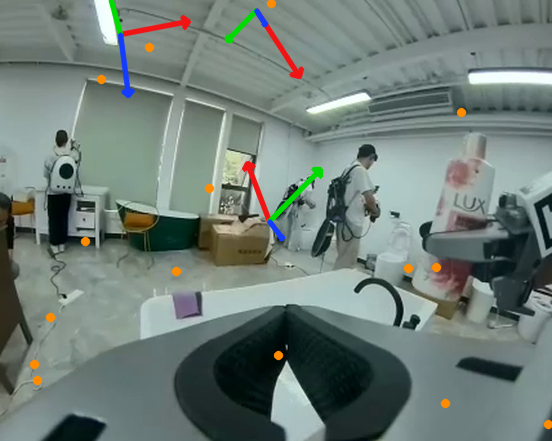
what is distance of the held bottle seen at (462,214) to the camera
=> 0.17 m or so.
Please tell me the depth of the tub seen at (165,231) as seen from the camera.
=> 2.58 m, roughly.
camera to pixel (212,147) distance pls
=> Depth: 3.37 m.
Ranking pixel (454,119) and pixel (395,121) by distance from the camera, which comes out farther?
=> It's pixel (395,121).
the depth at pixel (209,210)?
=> I'd estimate 3.64 m.
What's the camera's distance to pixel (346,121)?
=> Estimated at 3.40 m.
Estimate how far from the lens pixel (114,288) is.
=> That's 1.49 m.
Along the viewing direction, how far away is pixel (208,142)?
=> About 3.31 m.
